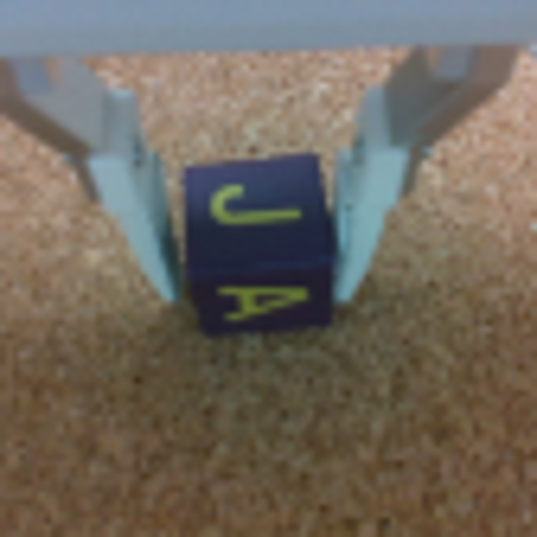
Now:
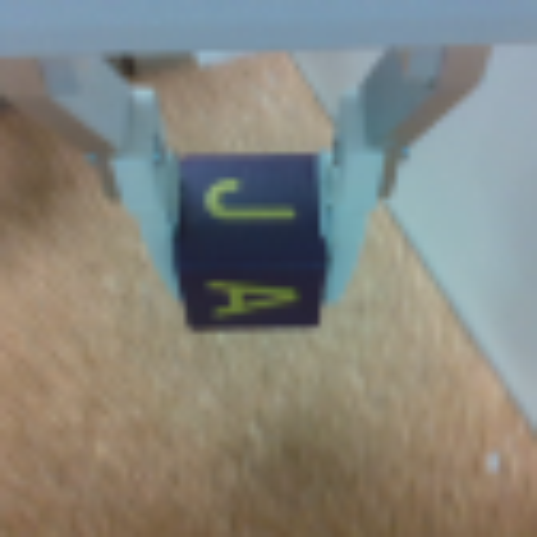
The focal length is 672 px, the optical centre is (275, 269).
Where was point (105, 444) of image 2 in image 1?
[103, 258]
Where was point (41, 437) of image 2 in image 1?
[21, 251]
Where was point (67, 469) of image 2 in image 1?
[53, 288]
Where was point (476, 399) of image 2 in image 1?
out of view
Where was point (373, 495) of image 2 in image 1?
[464, 317]
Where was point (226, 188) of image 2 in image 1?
moved
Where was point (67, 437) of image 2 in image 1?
[54, 251]
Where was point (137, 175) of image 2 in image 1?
moved
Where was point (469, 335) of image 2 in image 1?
out of view
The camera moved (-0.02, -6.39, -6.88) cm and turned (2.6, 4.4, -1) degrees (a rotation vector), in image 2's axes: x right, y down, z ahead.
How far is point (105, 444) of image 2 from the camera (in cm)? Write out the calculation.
In image 1: (103, 258)
Lens distortion: small
Corrected for the turn = (103, 258) rotated by (-2.6, -4.4, 1) degrees = (47, 285)
Parallax in y = 285 - 444 = -159 px
Pixels from centre = 285 - 269 = 16 px
Depth = (focal length · move down - pixels from centre · move ahead) / parallax = (672 · (-6.39) - 16 · (-6.88)) / (-159) = (-4294.08 - (-110.08)) / (-159) = -4184 / (-159) = 26.3 cm
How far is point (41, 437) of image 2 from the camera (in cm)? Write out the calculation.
In image 1: (21, 251)
Lens distortion: small
Corrected for the turn = (21, 251) rotated by (-2.6, -4.4, 1) degrees = (-40, 276)
Parallax in y = 276 - 437 = -161 px
Pixels from centre = 276 - 269 = 7 px
Depth = (focal length · move down - pixels from centre · move ahead) / parallax = (672 · (-6.39) - 7 · (-6.88)) / (-161) = (-4294.08 - (-48.16)) / (-161) = -4245.92 / (-161) = 26.4 cm
